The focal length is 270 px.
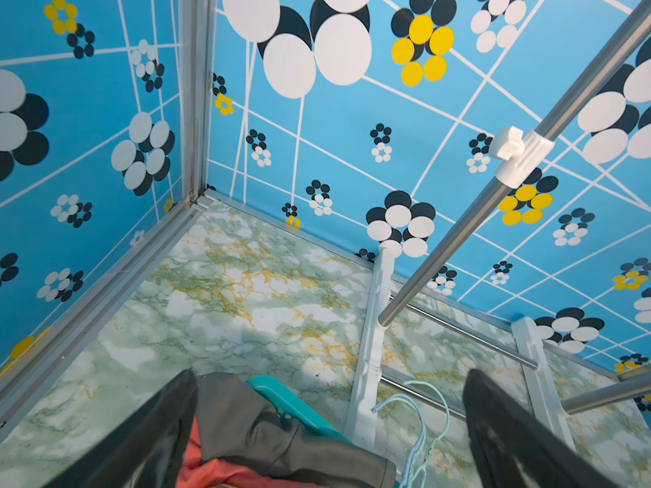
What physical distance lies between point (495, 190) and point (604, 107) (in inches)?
11.30

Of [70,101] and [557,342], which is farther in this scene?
[557,342]

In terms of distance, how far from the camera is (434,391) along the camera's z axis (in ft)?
1.712

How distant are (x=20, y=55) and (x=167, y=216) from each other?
361mm

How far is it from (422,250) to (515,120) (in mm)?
301

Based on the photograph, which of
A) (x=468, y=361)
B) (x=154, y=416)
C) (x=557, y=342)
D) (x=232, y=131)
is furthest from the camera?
(x=557, y=342)

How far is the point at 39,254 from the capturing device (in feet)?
1.131

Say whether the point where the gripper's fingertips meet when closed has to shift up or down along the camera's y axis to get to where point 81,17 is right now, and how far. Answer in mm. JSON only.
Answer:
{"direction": "up", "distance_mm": 266}

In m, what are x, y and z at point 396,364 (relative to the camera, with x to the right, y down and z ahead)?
(0.134, 0.212, 0.530)

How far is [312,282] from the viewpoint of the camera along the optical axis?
57.2 centimetres

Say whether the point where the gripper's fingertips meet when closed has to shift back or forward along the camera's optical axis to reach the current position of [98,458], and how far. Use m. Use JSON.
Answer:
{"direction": "back", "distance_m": 0.036}

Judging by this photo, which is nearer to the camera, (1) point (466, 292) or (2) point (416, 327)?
(2) point (416, 327)

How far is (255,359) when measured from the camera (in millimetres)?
444

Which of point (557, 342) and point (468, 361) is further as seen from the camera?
point (557, 342)

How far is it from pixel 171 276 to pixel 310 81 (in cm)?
39.6

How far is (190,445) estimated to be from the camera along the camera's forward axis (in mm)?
266

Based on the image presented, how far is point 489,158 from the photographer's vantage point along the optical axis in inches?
18.93

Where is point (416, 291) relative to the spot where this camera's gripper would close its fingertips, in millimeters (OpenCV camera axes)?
(139, 22, 327)

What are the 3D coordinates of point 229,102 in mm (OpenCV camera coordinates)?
(-183, -254, 507)

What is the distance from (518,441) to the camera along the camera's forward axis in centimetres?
7.2

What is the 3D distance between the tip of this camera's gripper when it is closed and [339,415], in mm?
396

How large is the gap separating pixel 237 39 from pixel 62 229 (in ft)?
1.212

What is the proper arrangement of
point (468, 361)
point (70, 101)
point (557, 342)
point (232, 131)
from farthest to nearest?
point (557, 342), point (468, 361), point (232, 131), point (70, 101)

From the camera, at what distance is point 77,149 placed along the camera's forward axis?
0.333 meters

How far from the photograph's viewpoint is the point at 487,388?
8.5 cm

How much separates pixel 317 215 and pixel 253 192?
6.24 inches

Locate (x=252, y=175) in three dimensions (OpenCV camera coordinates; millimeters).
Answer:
(-162, -146, 601)
